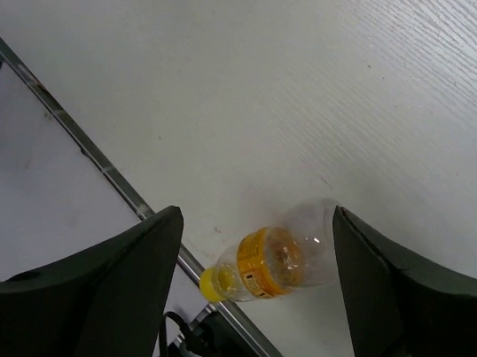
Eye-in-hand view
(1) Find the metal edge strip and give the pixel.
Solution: 118,182
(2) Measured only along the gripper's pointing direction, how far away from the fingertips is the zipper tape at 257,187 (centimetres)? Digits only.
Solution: Not in this picture.
